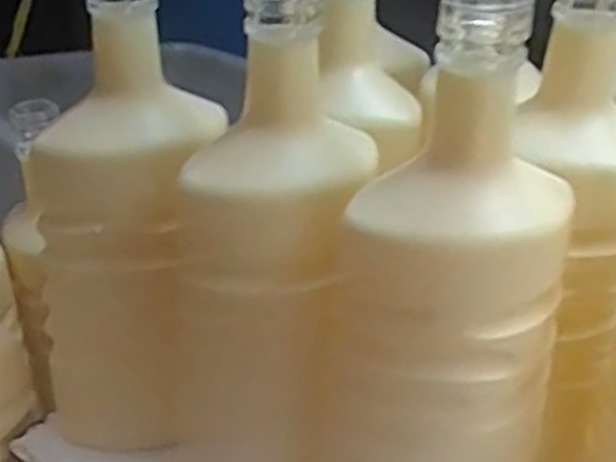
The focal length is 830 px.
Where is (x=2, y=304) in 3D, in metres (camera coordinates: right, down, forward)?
(-0.189, 0.045, 0.503)

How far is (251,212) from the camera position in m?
0.35

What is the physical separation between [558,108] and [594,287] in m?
0.08

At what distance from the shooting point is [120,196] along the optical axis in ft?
1.25

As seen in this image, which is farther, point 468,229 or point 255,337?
point 255,337

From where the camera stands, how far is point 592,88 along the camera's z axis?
37.4 cm

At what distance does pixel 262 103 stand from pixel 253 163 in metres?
0.03

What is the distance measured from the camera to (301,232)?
34.1 centimetres

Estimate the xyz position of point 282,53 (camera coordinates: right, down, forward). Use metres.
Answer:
(-0.010, -0.071, 0.337)

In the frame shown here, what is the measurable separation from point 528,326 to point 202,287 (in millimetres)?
139

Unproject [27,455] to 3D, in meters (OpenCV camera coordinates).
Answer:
(-0.151, 0.121, 0.435)

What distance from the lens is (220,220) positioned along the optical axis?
35.8 centimetres

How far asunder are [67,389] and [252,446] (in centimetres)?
11.7

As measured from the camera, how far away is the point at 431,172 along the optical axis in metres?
0.32

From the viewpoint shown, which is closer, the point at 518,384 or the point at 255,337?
the point at 518,384

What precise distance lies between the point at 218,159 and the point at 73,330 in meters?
0.14

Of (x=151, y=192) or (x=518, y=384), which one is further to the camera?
(x=151, y=192)

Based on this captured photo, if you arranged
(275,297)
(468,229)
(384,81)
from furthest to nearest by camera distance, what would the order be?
(384,81), (275,297), (468,229)

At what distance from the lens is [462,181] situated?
12.32 inches

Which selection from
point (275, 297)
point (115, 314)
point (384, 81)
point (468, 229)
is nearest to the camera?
point (468, 229)

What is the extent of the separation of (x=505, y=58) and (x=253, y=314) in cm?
15.0

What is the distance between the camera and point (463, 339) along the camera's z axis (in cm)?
31.7

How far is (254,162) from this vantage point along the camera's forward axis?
0.35 metres
